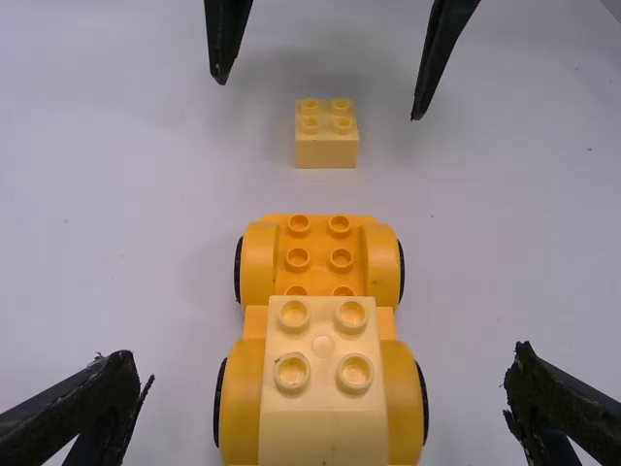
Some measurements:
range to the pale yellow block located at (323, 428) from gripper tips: 1.3 cm
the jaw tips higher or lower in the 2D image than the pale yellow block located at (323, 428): higher
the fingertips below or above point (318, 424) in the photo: above
